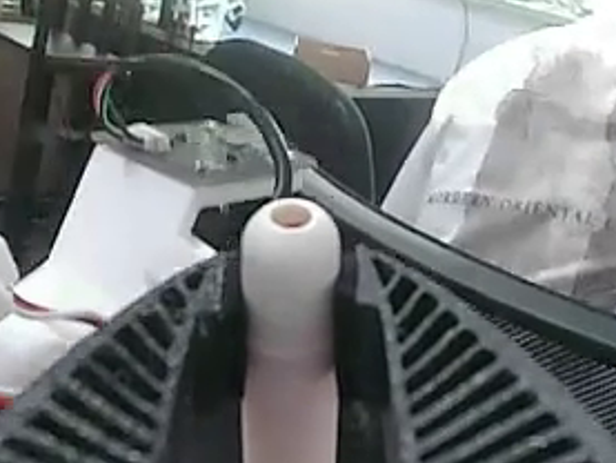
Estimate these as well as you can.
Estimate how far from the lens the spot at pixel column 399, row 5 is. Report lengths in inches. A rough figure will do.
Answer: approximately 110 in
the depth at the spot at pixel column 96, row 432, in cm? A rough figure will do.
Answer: approximately 10 cm
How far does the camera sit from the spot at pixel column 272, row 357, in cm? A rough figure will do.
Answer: approximately 13 cm
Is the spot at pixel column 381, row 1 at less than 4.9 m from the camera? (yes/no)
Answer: yes
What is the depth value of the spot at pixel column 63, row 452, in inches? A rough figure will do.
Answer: approximately 4 in
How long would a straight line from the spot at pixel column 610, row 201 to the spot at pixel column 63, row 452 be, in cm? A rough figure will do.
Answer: approximately 67 cm
